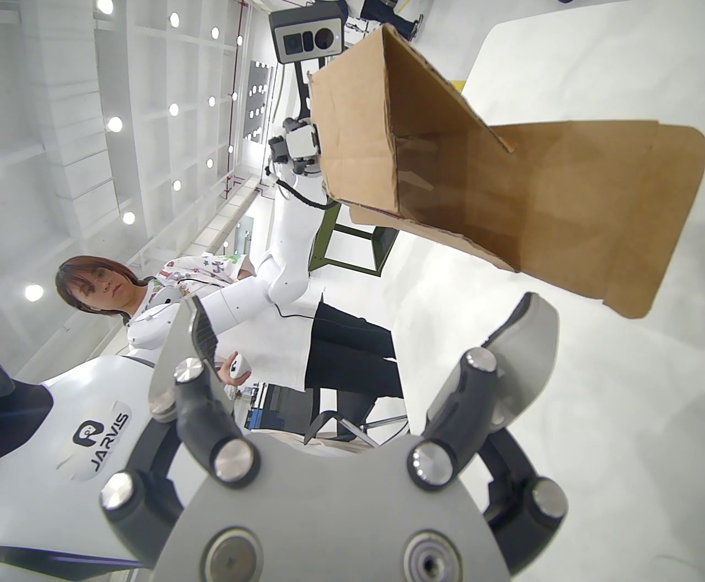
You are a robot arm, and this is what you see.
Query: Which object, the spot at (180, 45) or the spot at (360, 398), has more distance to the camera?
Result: the spot at (180, 45)
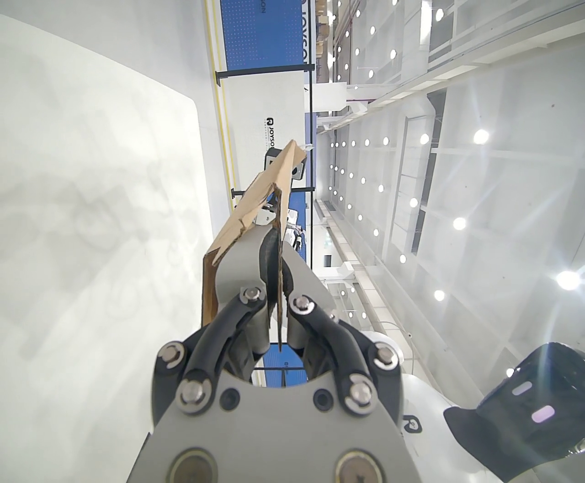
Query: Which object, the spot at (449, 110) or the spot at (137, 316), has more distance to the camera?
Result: the spot at (449, 110)
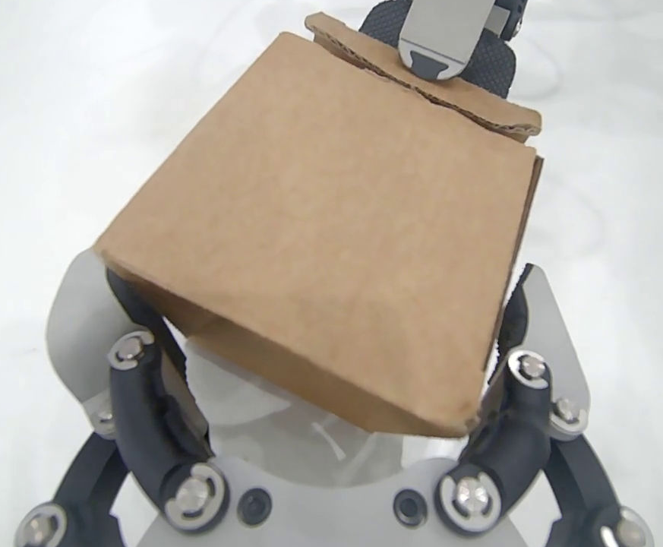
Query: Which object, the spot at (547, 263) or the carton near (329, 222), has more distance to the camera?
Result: the spot at (547, 263)
